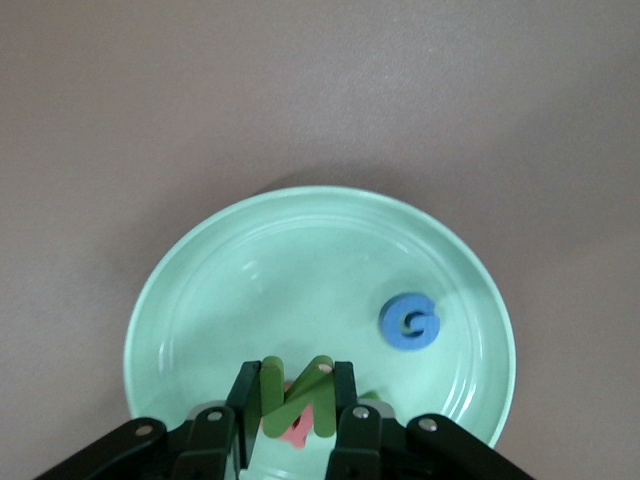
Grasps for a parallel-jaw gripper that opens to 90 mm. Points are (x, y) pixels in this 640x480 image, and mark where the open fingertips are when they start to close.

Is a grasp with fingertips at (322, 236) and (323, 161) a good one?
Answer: Yes

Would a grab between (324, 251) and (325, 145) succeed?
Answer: Yes

